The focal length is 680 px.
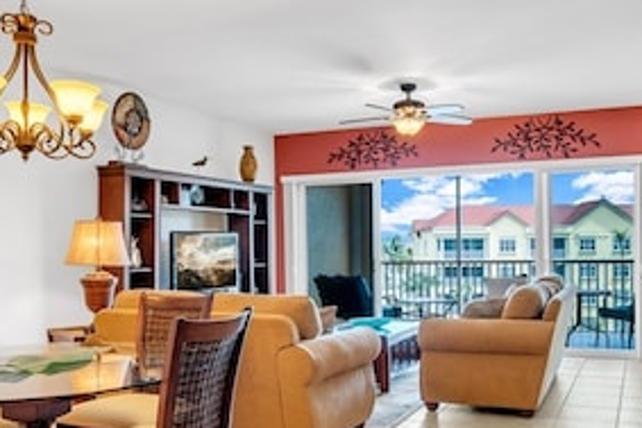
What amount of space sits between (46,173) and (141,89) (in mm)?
1253

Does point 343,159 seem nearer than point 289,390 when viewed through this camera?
No

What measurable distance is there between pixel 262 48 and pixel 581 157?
3648 mm

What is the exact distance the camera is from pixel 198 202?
6.60 m

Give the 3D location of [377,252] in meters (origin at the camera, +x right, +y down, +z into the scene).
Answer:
(0.68, 0.46, 7.85)

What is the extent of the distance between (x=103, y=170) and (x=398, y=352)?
328 centimetres

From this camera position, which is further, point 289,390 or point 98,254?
point 98,254

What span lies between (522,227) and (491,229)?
375 mm

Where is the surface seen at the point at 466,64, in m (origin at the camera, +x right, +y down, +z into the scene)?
(1.09, -1.10, 5.00)

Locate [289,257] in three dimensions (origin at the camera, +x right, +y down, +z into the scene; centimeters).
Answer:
(-35, 53, 818)

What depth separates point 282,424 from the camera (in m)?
3.57

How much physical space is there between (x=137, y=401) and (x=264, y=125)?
4.98 meters

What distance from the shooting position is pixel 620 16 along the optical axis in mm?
3914

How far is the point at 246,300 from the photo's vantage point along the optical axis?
12.6 ft

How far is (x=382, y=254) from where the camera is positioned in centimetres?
791

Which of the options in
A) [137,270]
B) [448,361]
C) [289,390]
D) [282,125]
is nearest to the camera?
[289,390]

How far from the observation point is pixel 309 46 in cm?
465

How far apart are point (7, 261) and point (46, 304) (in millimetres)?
464

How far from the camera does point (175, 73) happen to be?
5.54 metres

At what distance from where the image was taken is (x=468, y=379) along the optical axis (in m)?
4.39

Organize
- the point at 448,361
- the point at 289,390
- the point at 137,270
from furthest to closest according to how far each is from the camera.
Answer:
the point at 137,270, the point at 448,361, the point at 289,390

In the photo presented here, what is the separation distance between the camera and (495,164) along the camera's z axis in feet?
23.2

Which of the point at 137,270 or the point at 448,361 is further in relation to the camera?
the point at 137,270
